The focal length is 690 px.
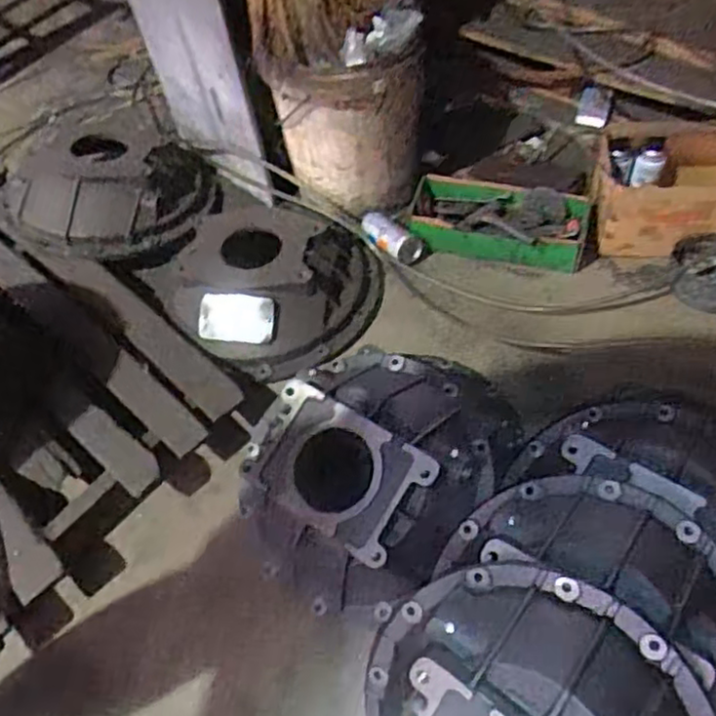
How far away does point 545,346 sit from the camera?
1249mm

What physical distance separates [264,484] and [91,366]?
1.525 feet

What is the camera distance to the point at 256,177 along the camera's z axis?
158.7 centimetres

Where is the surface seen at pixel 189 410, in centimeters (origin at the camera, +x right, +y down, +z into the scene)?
(-28.4, 8.9, 118.5)

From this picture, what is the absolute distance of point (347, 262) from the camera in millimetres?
1391

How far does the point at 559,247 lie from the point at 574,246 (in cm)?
2.7

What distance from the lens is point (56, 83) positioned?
209.6 cm

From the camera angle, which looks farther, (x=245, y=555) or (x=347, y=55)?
(x=347, y=55)

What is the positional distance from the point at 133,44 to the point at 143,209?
3.014 ft

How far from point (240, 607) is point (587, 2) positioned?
1.627 m

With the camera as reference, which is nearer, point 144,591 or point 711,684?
point 711,684

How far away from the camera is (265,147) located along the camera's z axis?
1.503m

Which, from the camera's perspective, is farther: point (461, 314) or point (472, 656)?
point (461, 314)

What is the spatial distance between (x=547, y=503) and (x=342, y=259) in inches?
27.30

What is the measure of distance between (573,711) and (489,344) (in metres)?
0.740

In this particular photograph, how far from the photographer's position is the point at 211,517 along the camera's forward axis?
1.129 metres

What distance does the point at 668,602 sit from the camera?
739mm

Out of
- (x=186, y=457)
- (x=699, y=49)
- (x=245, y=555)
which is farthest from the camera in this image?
(x=699, y=49)

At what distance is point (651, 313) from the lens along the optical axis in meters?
1.255

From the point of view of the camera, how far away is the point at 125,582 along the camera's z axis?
42.65 inches

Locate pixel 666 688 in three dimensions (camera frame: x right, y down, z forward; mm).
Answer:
(304, 325, 664)

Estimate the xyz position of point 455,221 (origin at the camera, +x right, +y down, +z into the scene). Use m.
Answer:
(0.200, -0.279, 1.418)

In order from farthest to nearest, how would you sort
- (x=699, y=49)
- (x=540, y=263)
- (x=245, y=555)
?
1. (x=699, y=49)
2. (x=540, y=263)
3. (x=245, y=555)
